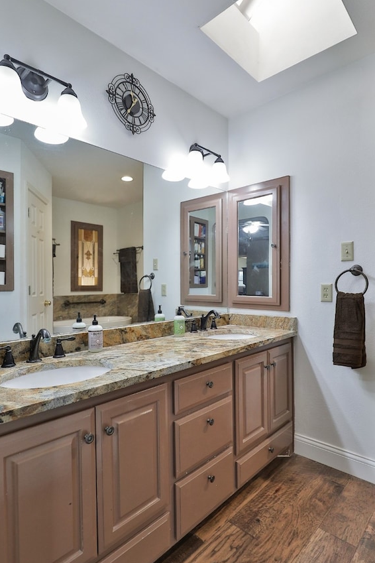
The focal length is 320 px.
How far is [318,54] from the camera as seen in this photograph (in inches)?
73.3

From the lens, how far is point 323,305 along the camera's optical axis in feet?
6.71

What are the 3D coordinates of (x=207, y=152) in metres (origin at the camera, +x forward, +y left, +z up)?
(2.36, -0.15, 0.95)

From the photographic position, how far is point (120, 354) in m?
1.50

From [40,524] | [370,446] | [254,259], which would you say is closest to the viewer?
[40,524]

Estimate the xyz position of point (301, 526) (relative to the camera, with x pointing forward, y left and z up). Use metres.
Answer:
(1.47, -0.54, -1.17)

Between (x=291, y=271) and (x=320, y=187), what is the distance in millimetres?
566

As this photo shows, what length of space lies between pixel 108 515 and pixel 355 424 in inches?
60.8

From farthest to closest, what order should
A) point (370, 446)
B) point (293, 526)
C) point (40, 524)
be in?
point (370, 446), point (293, 526), point (40, 524)

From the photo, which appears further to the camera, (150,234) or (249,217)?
(249,217)

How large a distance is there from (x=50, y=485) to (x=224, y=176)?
215cm

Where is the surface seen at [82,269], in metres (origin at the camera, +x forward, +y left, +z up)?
(1.64, 0.55, 0.06)

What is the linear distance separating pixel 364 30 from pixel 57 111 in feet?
5.32

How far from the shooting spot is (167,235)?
2129 mm

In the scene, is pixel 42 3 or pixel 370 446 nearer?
pixel 42 3

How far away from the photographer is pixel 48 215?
1528 millimetres

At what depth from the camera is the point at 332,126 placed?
2.03m

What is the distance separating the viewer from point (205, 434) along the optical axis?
4.74 feet

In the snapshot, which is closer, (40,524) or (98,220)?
(40,524)

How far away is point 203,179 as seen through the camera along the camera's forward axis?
92.4 inches

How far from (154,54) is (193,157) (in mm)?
612

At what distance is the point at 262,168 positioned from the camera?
93.5 inches

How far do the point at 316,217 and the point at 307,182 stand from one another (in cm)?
25
